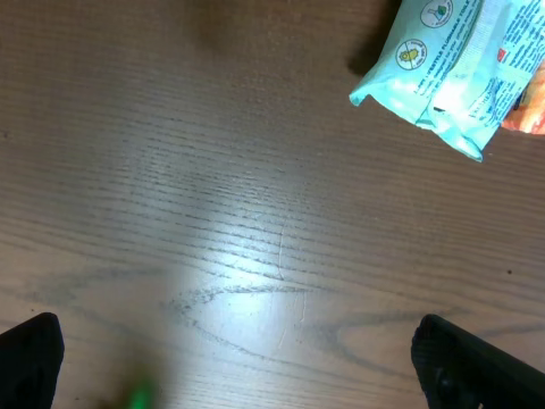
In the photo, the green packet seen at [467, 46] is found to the right of the gripper.
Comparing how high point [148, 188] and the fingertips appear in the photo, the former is higher.
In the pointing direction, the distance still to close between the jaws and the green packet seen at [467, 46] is 10.6 cm.
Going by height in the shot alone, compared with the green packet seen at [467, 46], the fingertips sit lower.
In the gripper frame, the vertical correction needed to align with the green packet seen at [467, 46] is 6.4 cm up.
